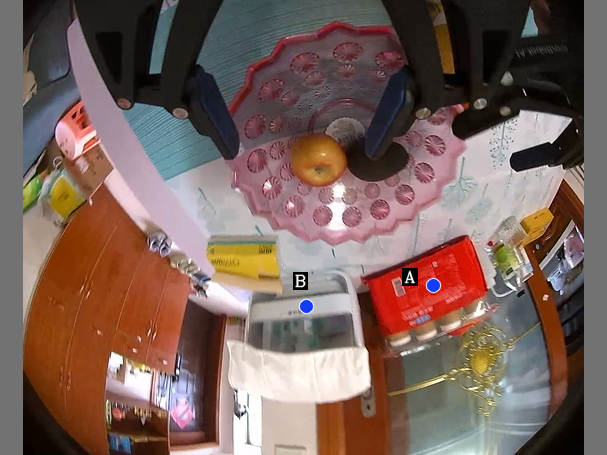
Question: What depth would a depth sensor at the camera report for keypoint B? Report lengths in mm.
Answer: 416

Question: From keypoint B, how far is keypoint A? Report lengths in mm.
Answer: 293

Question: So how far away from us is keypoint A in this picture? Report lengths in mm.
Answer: 403

